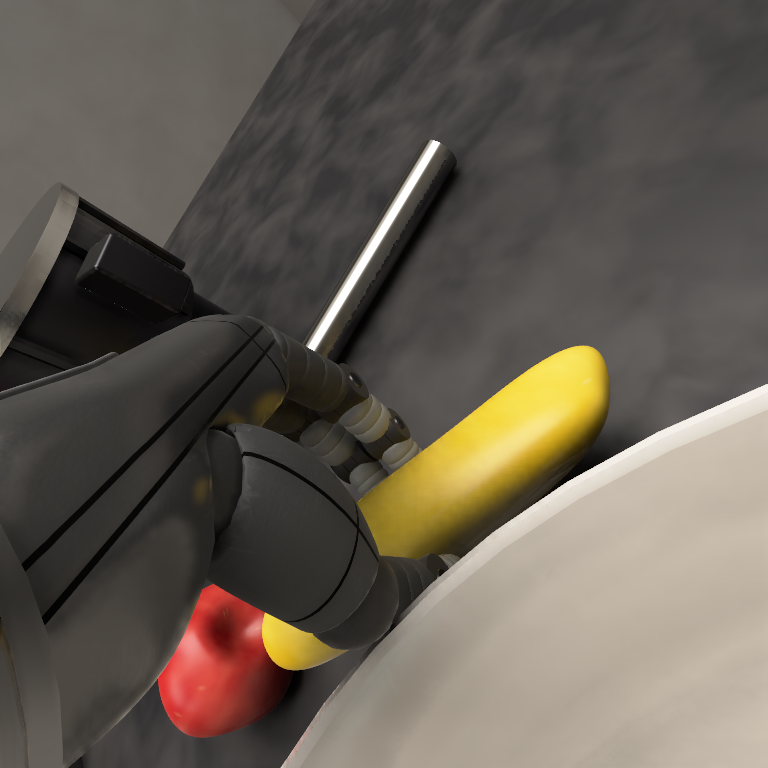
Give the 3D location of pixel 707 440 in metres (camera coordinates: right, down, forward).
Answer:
(0.050, 0.009, 0.079)

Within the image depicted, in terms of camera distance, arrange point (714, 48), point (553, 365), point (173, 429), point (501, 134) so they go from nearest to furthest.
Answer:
point (173, 429) → point (553, 365) → point (714, 48) → point (501, 134)

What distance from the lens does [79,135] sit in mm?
2667

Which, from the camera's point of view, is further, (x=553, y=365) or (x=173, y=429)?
(x=553, y=365)

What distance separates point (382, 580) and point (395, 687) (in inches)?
0.95

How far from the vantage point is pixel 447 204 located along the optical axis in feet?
0.904

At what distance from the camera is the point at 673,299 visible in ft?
0.570

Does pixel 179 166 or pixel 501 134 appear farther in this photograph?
pixel 179 166

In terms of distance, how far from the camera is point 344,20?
50.2 cm

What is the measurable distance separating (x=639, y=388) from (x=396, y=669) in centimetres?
12.1

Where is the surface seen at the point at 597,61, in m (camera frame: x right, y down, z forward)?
(0.103, -0.156, 0.246)

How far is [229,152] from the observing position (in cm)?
56.8

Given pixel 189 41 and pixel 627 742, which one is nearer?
pixel 627 742

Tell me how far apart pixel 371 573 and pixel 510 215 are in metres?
0.199

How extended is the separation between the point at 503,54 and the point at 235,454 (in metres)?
0.316

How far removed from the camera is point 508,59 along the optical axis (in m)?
0.294

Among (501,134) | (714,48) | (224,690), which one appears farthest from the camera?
(501,134)

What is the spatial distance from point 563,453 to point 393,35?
1.359 feet

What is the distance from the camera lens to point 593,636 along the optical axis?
0.101 m

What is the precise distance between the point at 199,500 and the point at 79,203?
253 millimetres

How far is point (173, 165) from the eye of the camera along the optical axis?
2.968 meters

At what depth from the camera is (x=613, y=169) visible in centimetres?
21.3

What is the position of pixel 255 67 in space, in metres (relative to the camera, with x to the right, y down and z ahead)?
(-0.772, -1.902, 3.053)
